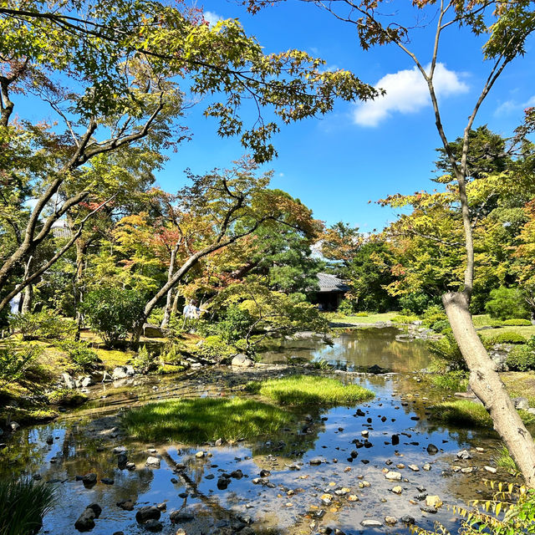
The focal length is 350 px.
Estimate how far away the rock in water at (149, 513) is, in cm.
386.1
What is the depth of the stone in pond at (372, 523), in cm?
382.6
